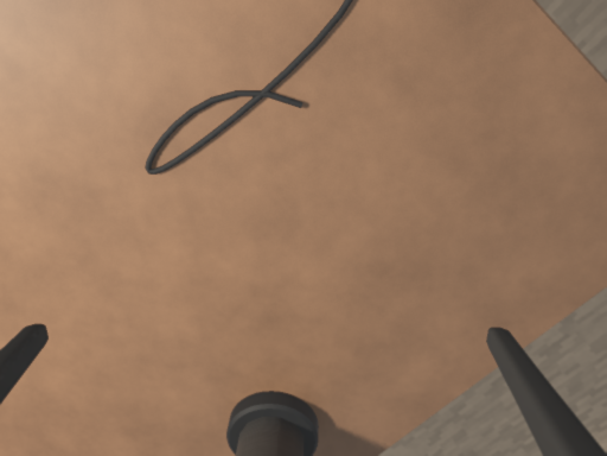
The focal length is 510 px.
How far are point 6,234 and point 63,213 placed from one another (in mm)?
57

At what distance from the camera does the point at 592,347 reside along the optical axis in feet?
5.186

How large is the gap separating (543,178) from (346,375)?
9.68 inches

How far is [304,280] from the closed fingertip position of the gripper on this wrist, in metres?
0.320

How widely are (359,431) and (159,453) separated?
21.2 cm

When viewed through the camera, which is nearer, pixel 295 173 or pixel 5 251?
pixel 295 173

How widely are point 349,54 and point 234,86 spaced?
8.6 cm

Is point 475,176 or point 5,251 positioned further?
point 5,251

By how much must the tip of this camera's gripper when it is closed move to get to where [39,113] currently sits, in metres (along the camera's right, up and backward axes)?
(-0.191, 0.112, -0.265)

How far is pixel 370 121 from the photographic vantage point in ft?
1.256

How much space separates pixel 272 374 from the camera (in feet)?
1.608

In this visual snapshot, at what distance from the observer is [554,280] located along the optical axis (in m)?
0.434

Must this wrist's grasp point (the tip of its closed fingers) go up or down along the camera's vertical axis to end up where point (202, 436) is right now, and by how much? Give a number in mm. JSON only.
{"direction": "down", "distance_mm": 188}

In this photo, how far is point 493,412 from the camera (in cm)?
170.9

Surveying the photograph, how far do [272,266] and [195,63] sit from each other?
174 mm

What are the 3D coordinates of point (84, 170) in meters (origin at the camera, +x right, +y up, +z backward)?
(-0.174, 0.046, -0.408)

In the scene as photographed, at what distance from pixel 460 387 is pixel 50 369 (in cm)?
39.4

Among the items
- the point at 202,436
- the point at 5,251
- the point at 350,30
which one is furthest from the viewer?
the point at 202,436

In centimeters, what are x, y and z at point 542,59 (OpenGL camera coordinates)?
(16.7, 11.7, -35.9)

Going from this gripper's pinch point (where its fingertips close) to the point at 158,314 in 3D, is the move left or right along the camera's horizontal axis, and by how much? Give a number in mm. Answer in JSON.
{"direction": "left", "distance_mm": 122}

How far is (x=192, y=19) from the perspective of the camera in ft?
1.172

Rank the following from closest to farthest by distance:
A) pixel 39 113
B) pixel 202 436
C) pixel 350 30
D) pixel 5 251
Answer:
1. pixel 350 30
2. pixel 39 113
3. pixel 5 251
4. pixel 202 436

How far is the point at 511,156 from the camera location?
1.279 ft

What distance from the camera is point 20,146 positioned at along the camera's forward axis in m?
0.402

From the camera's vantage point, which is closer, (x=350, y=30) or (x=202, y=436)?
(x=350, y=30)

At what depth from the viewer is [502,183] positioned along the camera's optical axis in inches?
15.72

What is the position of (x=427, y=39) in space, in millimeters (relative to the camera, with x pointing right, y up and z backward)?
(86, 130, -357)
